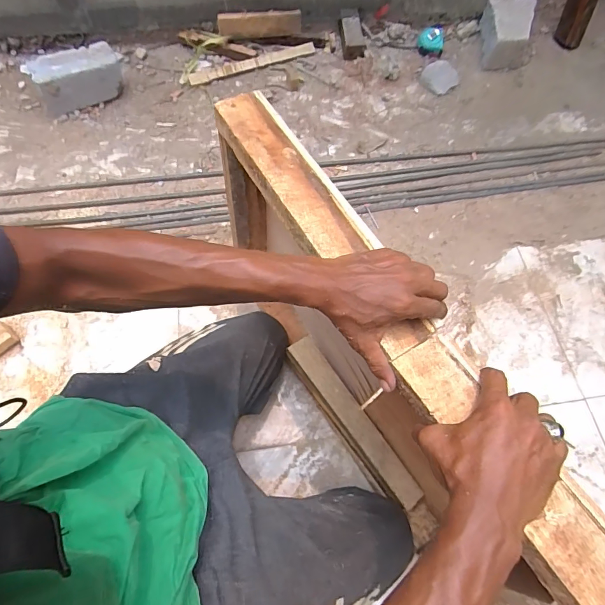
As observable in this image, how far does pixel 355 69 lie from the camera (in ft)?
3.968

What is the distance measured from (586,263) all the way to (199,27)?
1329mm

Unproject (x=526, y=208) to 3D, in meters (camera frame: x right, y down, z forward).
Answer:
(0.569, -0.238, 0.979)

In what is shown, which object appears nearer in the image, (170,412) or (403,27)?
(170,412)

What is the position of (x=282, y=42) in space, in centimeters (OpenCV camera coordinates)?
(-6.5, -84.5, 125.7)

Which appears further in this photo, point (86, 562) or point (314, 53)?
point (314, 53)

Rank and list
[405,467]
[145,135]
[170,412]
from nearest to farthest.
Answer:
[170,412] → [405,467] → [145,135]

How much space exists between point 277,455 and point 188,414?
26.0 cm

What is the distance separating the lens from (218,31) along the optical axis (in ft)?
4.101

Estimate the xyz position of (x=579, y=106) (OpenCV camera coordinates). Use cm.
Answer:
(83.8, -59.2, 116.7)

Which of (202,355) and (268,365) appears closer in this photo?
(202,355)

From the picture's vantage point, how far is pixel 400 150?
1.057 metres

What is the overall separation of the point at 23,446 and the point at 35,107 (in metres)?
1.158

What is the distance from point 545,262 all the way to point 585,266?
94 mm

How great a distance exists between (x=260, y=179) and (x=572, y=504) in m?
0.455

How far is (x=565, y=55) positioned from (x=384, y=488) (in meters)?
1.508

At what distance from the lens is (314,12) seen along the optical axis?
1.330 metres

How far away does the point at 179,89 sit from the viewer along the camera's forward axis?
3.835 feet

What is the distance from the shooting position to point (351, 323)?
1.199 ft

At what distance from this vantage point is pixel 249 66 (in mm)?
1191

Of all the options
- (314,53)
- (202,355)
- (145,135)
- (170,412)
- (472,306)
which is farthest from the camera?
(314,53)

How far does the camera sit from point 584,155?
3.502ft

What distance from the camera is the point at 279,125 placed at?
0.512 metres
